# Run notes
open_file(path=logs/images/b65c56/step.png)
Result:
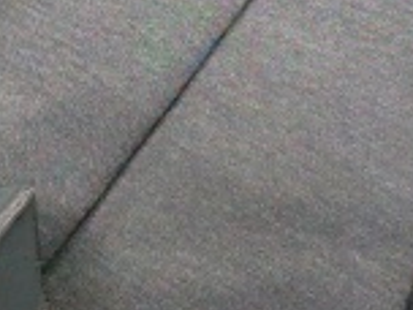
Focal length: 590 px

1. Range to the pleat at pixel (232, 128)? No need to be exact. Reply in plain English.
The pleat at pixel (232, 128) sits 11 cm from the camera.
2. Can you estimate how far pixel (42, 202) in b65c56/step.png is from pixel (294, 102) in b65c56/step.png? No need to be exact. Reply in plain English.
Pixel (294, 102) in b65c56/step.png and pixel (42, 202) in b65c56/step.png sit about 5 cm from each other.
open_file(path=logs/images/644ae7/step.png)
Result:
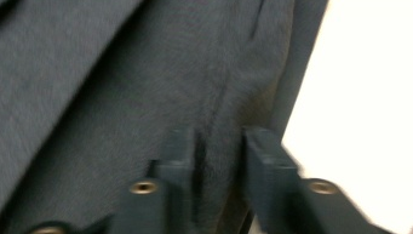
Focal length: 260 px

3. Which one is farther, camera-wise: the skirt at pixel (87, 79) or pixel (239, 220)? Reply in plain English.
Seen from the camera, of the skirt at pixel (87, 79) and pixel (239, 220) the further one is the skirt at pixel (87, 79).
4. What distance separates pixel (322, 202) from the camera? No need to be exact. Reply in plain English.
From the lens, pixel (322, 202) is about 6 cm away.
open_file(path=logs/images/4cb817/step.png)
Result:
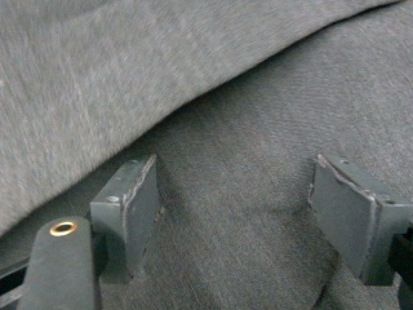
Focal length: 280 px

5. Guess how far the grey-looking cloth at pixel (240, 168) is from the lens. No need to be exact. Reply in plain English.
Measured from the camera, the grey-looking cloth at pixel (240, 168) is 12 cm away.
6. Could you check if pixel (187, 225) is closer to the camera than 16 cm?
Yes
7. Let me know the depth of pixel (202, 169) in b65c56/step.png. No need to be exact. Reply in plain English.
Measured from the camera, pixel (202, 169) in b65c56/step.png is 11 cm away.
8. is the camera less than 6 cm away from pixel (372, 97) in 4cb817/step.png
No
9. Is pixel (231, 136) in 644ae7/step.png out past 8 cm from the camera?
Yes
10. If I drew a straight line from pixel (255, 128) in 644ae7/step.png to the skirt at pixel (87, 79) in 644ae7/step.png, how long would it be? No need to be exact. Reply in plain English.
A straight line from pixel (255, 128) in 644ae7/step.png to the skirt at pixel (87, 79) in 644ae7/step.png would be 8 cm long.
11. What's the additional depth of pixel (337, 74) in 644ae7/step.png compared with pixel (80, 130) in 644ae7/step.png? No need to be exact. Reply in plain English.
The range offset of pixel (337, 74) in 644ae7/step.png beyond pixel (80, 130) in 644ae7/step.png is 2 cm.
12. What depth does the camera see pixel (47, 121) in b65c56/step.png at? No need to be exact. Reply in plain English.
The image puts pixel (47, 121) in b65c56/step.png at a depth of 12 cm.
